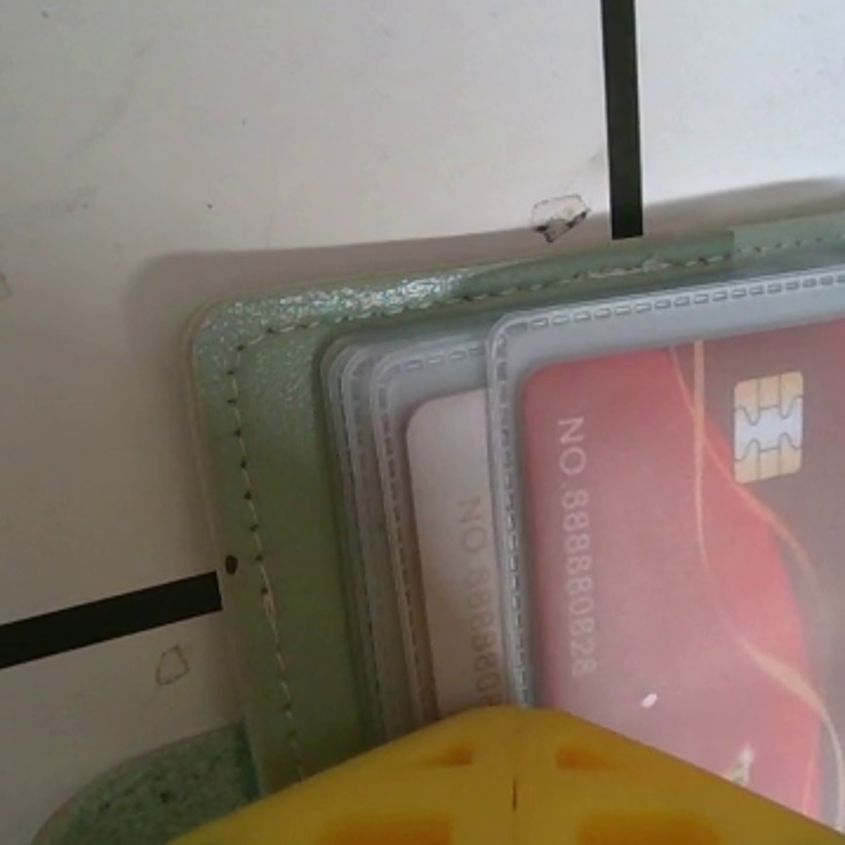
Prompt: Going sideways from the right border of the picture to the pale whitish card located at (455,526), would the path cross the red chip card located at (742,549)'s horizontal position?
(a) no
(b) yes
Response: b

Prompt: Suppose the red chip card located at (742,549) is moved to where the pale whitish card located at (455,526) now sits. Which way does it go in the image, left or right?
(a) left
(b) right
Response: a

